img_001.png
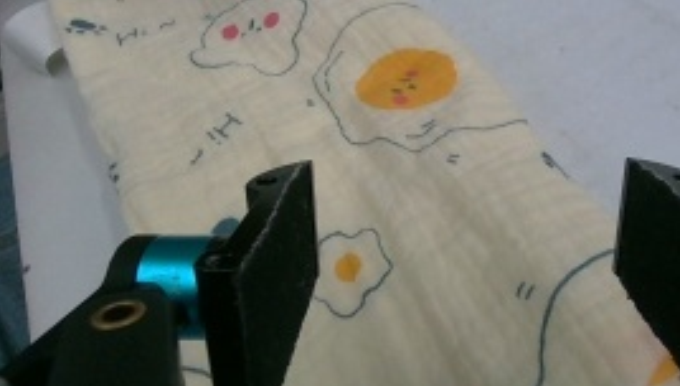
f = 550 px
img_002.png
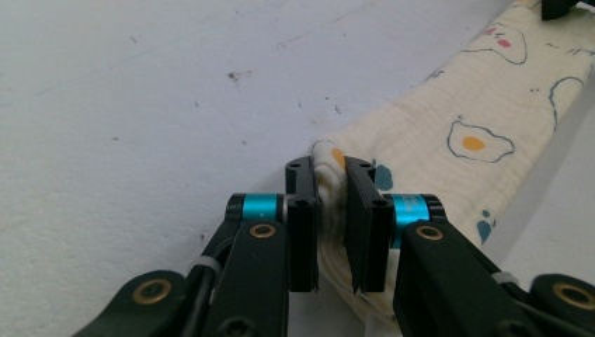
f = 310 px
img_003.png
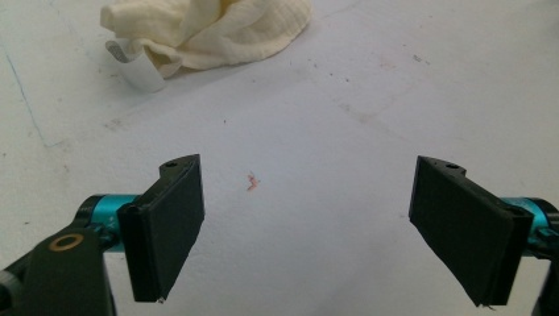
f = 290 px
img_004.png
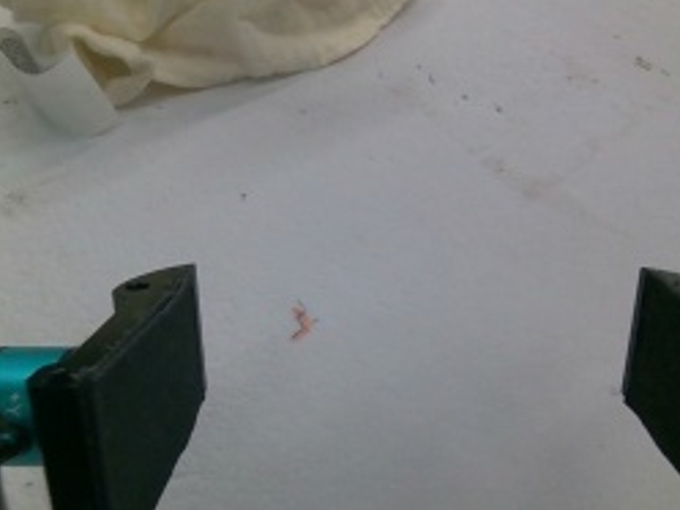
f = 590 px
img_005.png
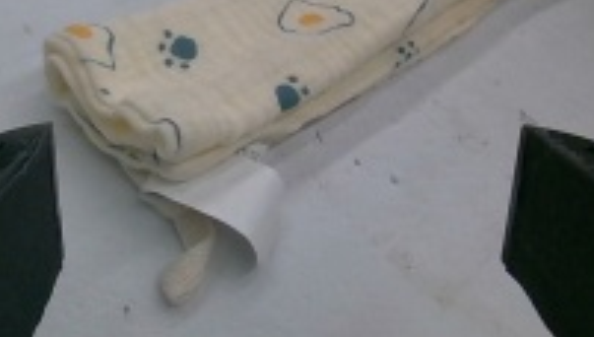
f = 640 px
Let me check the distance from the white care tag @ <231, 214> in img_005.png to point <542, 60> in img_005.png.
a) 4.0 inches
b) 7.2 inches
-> b
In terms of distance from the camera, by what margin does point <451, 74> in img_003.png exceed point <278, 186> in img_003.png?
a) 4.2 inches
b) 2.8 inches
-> b
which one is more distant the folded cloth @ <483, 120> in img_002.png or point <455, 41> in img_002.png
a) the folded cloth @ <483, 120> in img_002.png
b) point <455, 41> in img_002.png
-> b
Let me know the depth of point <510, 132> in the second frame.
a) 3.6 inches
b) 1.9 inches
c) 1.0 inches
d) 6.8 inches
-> d
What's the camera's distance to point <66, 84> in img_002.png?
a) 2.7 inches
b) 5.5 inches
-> b
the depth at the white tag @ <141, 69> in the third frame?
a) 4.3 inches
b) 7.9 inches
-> b
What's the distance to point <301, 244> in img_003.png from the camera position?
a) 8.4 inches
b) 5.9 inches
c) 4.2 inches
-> b
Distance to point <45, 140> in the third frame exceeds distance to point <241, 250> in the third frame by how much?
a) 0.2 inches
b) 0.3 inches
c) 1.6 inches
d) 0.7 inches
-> c
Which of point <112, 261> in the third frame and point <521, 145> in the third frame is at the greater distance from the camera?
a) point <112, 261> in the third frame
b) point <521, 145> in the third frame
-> b
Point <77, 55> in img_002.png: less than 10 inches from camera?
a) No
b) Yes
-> b
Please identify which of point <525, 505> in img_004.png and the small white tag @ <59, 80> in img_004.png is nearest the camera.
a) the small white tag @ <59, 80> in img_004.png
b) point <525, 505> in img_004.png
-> b
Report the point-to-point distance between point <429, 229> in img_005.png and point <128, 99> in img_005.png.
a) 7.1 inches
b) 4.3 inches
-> b
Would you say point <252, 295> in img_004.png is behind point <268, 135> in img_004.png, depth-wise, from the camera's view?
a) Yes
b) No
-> b
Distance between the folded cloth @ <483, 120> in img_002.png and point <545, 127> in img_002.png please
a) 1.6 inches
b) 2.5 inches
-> a
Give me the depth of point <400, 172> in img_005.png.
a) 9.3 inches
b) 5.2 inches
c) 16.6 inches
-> a
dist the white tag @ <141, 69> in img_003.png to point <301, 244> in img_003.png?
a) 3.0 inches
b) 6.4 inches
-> b
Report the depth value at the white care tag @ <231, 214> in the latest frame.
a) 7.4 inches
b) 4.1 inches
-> a
